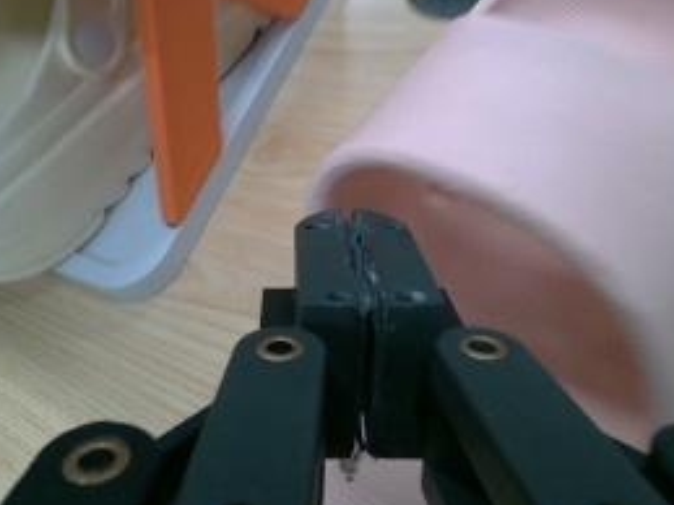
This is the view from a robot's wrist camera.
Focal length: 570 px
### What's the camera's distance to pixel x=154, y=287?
209 millimetres

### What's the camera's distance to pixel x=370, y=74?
235 millimetres

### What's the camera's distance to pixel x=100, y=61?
193 millimetres

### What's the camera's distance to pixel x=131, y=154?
218 millimetres

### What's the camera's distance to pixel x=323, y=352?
72 millimetres

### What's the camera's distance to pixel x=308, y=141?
227 millimetres

